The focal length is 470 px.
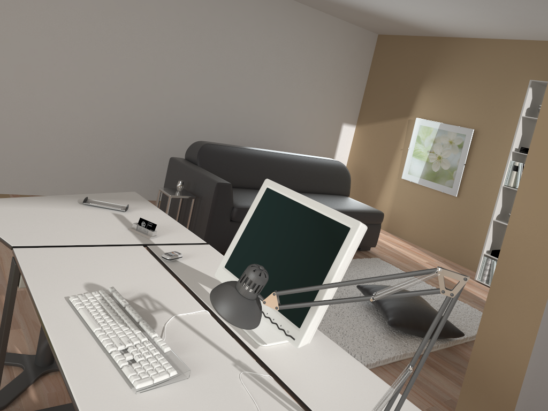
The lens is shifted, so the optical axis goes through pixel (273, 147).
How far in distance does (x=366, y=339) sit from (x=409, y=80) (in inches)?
161

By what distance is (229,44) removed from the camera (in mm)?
5401

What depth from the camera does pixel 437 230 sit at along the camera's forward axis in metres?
5.72

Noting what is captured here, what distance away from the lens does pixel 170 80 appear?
16.6 ft

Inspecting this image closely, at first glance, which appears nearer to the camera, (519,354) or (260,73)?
(519,354)

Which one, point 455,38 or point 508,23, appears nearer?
point 508,23

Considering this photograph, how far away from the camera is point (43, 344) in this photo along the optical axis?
2.09 meters

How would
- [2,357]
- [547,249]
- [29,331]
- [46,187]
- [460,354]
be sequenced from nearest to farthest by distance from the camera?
[2,357] < [547,249] < [29,331] < [460,354] < [46,187]

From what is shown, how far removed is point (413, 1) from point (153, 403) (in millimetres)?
4426

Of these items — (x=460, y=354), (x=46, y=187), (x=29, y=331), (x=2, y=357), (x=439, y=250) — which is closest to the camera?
(x=2, y=357)

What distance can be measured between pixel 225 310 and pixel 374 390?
529 mm

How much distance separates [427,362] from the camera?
9.75 ft

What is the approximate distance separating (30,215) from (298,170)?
338 centimetres

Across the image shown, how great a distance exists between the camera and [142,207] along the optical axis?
2490mm

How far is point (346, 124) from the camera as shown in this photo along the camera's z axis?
268 inches

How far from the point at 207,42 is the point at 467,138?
126 inches

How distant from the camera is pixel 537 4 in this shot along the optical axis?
3.87 metres

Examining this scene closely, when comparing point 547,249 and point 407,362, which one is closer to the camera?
point 547,249

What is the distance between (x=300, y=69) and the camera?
6092mm

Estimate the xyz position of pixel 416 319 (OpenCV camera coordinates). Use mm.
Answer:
(958, 1160, 3176)

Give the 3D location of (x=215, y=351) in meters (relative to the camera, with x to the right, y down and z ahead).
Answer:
(-0.16, 0.56, 1.30)

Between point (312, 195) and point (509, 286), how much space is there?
2.96 m

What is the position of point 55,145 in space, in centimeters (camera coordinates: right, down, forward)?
(-210, -1, 453)
